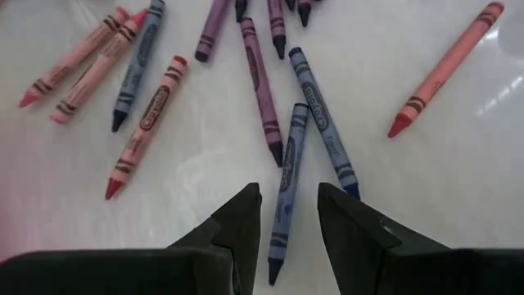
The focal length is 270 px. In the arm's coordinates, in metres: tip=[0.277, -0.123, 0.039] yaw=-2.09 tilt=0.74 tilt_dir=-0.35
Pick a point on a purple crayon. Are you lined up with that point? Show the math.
Purple crayon: pixel (260, 83)
Spot straight below the gripper: (291, 204)
Error right in the picture: about -0.012 m
Error up in the picture: about 0.062 m
Picture right, in the arm's axes = (cos(yaw), sin(yaw)) = (cos(-2.09), sin(-2.09)) = (-0.496, -0.868)
Picture up, in the arm's axes = (-sin(yaw), cos(yaw)) = (0.868, -0.496)
Move = error right * picture right + error up * picture up = -0.012 * (-0.496, -0.868) + 0.062 * (0.868, -0.496) = (0.060, -0.020) m
Target = tip + move = (0.277, -0.123) + (0.060, -0.020) = (0.337, -0.143) m
Length of the move = sqrt(0.060^2 + (-0.020)^2) = 0.063 m
Lined up (within 0.02 m)? 0.063 >= 0.02, so no
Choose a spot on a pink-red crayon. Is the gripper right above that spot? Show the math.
Pink-red crayon: pixel (104, 32)
Spot straight below the gripper: (291, 204)
Error right in the picture: about -0.114 m
Error up in the picture: about 0.110 m
Picture right, in the arm's axes = (cos(yaw), sin(yaw)) = (cos(-2.09), sin(-2.09)) = (-0.496, -0.868)
Picture up, in the arm's axes = (-sin(yaw), cos(yaw)) = (0.868, -0.496)
Move = error right * picture right + error up * picture up = -0.114 * (-0.496, -0.868) + 0.110 * (0.868, -0.496) = (0.152, 0.044) m
Target = tip + move = (0.277, -0.123) + (0.152, 0.044) = (0.429, -0.079) m
Length of the move = sqrt(0.152^2 + 0.044^2) = 0.158 m
Lined up (within 0.02 m)? 0.158 >= 0.02, so no
